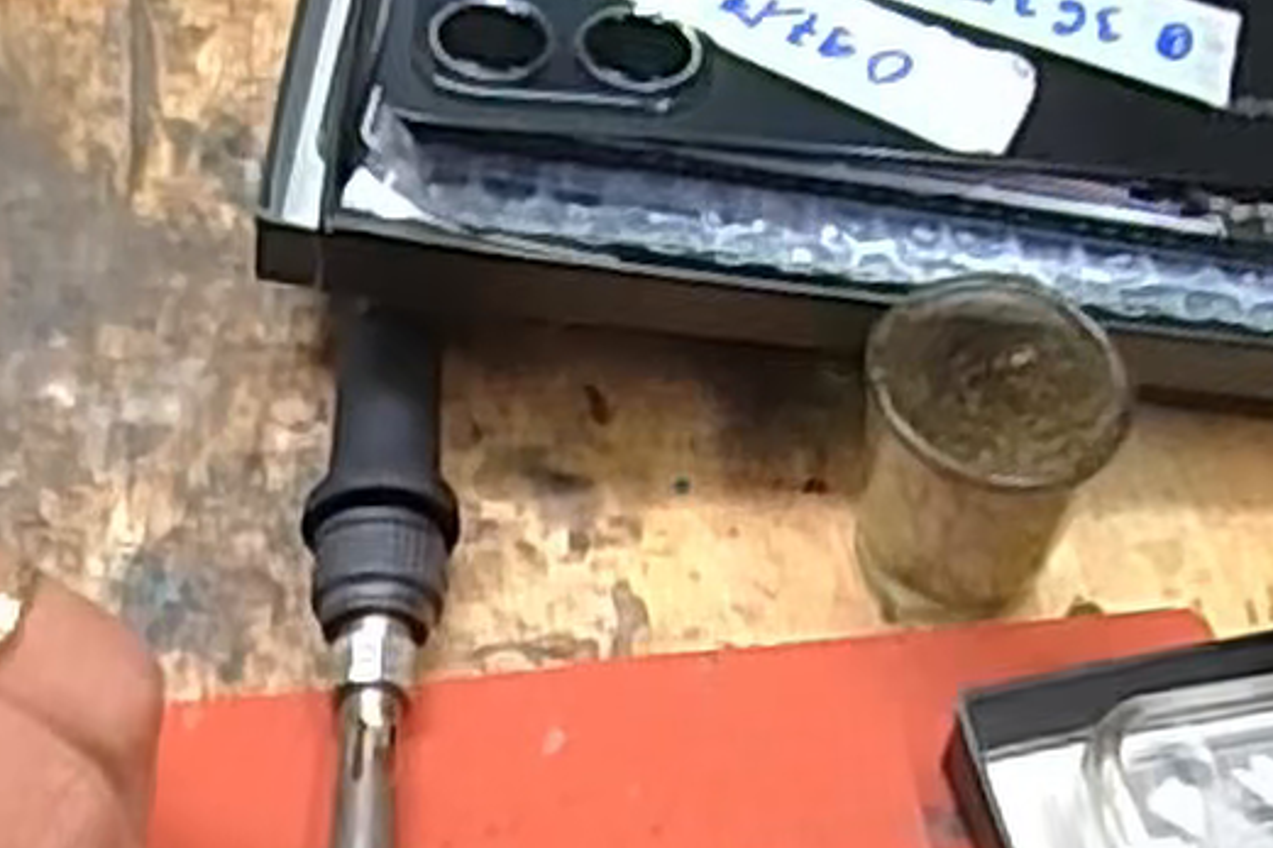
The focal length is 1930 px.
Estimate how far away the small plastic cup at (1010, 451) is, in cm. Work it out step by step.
Opposite edges: (993, 278), (993, 619)
Real size ≈ 5.1 cm
Size in the image = 619 - 278 = 341 px
Distance = focal length * real size / size in the image = 1930 * 5.1 / 341 = 28.9 cm
